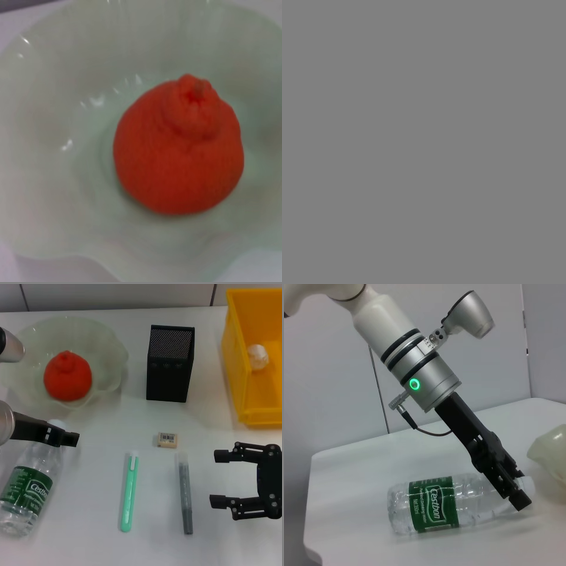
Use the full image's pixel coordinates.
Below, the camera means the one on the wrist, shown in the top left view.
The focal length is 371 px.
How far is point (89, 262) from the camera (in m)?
0.223
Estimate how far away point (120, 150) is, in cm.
23.3
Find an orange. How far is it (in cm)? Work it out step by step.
Location: (179, 152)
Edge pixels: (129, 194), (229, 106)
Span in pixels = √((229 - 129)² + (194 - 106)²) = 133 px
Real span ≈ 8.4 cm
Distance from the camera = focal length · real span / span in pixels = 371 · 8.4 / 133 = 23.4 cm
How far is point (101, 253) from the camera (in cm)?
19.6
